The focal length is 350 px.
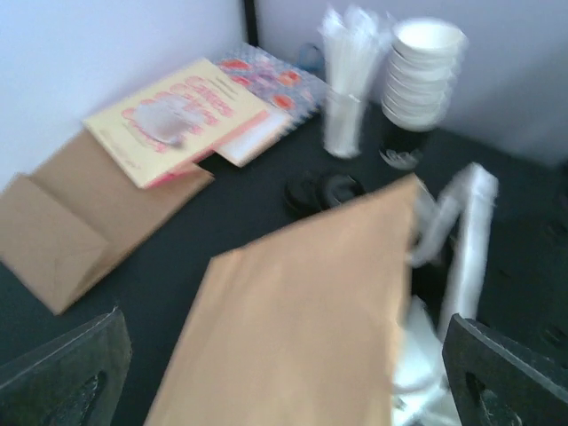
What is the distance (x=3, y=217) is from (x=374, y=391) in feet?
2.048

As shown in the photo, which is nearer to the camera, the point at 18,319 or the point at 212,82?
the point at 18,319

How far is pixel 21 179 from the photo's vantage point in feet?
1.872

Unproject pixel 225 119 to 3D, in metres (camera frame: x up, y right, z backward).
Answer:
(0.174, -0.108, -0.633)

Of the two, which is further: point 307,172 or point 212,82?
point 212,82

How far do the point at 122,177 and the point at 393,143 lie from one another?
1.489ft

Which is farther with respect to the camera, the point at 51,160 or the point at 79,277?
the point at 51,160

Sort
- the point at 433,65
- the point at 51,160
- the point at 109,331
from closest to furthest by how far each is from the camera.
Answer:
the point at 109,331 → the point at 433,65 → the point at 51,160

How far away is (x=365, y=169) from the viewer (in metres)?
0.607

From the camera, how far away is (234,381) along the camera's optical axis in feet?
0.804

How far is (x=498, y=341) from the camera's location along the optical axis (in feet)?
0.247

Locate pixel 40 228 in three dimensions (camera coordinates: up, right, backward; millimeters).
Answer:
(-20, -372, -522)

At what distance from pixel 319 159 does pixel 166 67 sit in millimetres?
379

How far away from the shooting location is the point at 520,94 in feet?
1.953

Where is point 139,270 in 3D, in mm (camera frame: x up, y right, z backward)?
(-80, -212, -505)

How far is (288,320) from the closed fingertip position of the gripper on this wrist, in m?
0.155

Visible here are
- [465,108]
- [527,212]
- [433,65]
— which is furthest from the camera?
[465,108]

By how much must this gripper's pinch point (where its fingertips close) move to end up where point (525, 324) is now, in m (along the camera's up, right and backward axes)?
(-0.011, 0.097, -0.045)

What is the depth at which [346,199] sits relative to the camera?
50.9 centimetres

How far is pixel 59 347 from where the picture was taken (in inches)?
2.77

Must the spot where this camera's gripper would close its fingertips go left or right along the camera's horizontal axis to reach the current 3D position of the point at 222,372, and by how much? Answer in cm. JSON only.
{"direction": "left", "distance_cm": 4.8}

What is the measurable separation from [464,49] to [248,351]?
62.4 cm

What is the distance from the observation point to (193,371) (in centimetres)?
29.2

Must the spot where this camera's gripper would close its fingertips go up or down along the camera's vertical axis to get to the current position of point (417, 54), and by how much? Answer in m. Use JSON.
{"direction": "up", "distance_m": 0.239}

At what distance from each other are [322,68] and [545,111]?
44.8 cm

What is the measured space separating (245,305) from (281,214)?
10.82 inches

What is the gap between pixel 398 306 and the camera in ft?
0.625
